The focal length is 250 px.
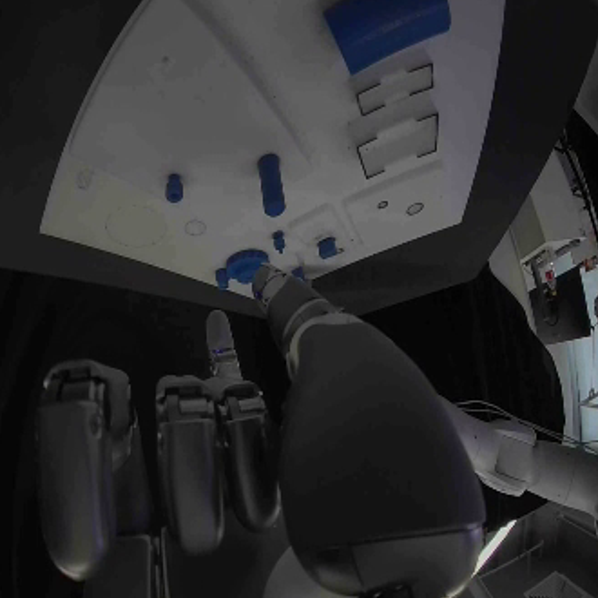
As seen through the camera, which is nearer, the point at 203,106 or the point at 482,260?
the point at 203,106

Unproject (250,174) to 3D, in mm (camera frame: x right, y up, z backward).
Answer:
(-38, 84, -195)

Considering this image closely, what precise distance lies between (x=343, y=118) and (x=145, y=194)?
6.86 inches

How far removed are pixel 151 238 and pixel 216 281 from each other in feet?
0.49

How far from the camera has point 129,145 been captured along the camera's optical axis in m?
0.13

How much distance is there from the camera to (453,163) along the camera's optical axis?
0.768 feet

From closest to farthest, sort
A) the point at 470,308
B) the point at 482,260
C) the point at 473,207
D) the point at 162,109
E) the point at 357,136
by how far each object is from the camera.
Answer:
the point at 162,109 < the point at 357,136 < the point at 473,207 < the point at 482,260 < the point at 470,308

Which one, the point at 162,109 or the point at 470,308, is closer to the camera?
the point at 162,109

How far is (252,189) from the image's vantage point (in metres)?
0.21

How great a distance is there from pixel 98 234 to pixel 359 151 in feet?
0.85

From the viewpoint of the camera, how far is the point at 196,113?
134mm

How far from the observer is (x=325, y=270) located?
0.45m

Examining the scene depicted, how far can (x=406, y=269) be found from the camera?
1.750ft

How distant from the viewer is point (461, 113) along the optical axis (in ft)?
0.57

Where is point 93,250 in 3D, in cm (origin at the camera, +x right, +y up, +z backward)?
(-23.5, 5.5, -22.2)

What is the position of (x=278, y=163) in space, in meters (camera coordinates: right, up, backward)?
(-0.015, 0.085, -0.183)

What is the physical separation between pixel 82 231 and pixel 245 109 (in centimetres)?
19.3

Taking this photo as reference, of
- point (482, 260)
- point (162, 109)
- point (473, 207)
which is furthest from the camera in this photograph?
point (482, 260)

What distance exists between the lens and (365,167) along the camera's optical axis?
0.665 ft

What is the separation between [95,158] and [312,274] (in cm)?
36.3

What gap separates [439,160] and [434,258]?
0.31 metres

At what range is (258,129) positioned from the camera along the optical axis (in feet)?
0.52
